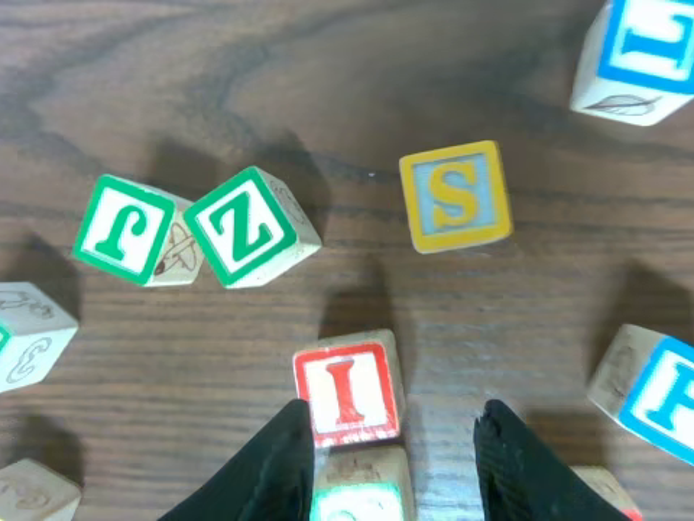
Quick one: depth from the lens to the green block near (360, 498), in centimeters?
about 14.5 centimeters
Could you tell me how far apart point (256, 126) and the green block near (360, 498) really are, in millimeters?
about 138 millimeters
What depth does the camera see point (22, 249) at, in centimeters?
about 20.6 centimeters
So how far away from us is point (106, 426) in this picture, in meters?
about 0.196 meters
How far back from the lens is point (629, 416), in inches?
about 5.1 inches
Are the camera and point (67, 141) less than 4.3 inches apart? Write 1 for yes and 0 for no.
0
